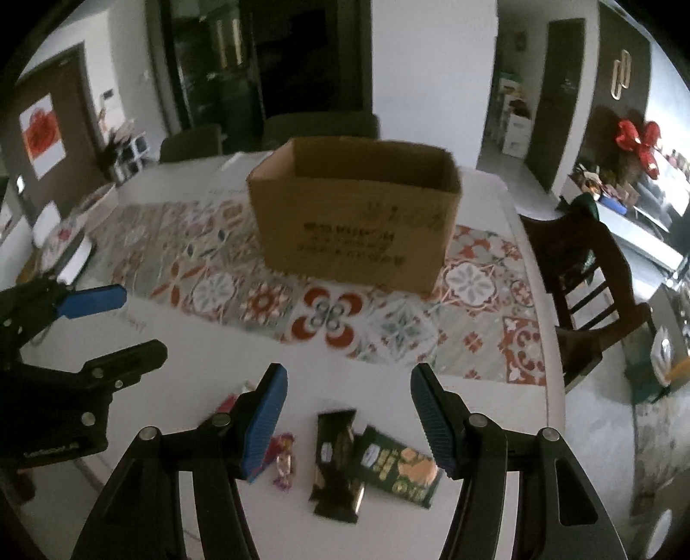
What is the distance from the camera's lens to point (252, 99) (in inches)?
50.79

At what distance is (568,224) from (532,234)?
0.11m

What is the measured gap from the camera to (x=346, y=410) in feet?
0.79

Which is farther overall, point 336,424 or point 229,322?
point 229,322

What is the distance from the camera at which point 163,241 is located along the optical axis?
18.08 inches

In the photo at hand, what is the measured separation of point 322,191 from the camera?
0.25 metres

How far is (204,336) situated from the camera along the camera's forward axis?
314mm

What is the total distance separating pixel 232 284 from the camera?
369mm

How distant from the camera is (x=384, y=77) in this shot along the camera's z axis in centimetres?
99.3

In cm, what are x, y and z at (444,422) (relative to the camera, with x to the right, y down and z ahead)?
(3.0, 4.0, 7.4)

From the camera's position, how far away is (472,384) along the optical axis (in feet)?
0.87

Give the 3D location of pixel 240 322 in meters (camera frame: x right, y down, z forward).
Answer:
(-0.142, 0.033, 0.328)

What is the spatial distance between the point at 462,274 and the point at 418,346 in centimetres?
14.2

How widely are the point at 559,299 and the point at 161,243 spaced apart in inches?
34.91

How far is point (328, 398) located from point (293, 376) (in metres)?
0.05

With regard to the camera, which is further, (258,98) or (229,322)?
(258,98)

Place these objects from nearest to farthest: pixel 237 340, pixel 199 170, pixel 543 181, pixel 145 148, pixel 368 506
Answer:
pixel 368 506 → pixel 237 340 → pixel 199 170 → pixel 145 148 → pixel 543 181

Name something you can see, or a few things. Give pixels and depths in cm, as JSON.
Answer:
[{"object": "box", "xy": [358, 216], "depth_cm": 26.9}, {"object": "dark bar", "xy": [337, 463], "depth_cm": 20.4}, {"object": "patterned runner", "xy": [337, 319], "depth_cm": 32.7}, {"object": "small purple sweet", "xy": [285, 463], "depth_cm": 21.5}, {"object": "green packet", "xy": [399, 474], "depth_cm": 19.4}]
